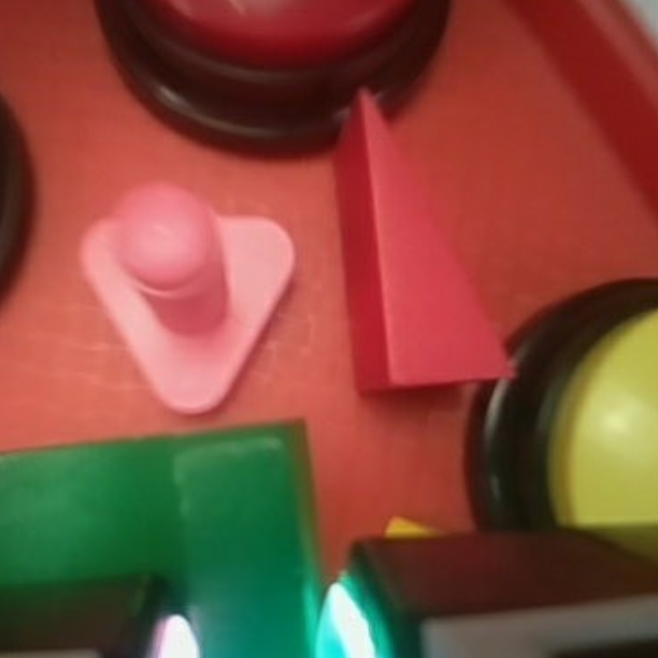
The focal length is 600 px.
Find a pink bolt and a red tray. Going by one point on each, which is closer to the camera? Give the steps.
Pink bolt: at (168, 247), depth ~ 8.7 cm
Red tray: at (547, 202), depth ~ 15.1 cm
Depths: 8.7 < 15.1
Answer: pink bolt
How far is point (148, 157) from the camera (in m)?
0.15
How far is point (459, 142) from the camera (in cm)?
15.0
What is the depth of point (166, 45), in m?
0.12
